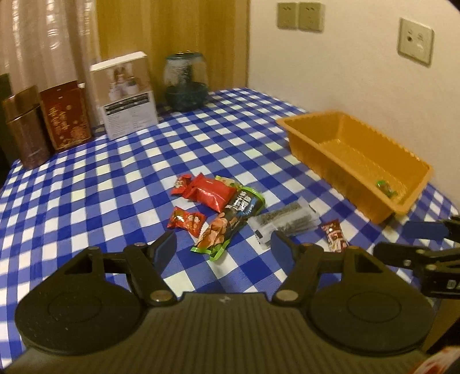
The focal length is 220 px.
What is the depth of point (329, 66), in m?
0.460
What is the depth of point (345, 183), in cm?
28.5
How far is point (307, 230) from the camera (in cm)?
25.7
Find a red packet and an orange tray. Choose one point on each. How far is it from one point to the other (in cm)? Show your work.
Red packet: at (181, 218), depth: about 26.8 cm
Orange tray: at (347, 152), depth: about 41.1 cm
Gap in the image plane: about 34.3 cm
Depth gap = 41.1 - 26.8 = 14.3 cm
Distance = sqrt(gap in the image plane^2 + depth gap^2) = sqrt(34.3^2 + 14.3^2) = 37.2 cm
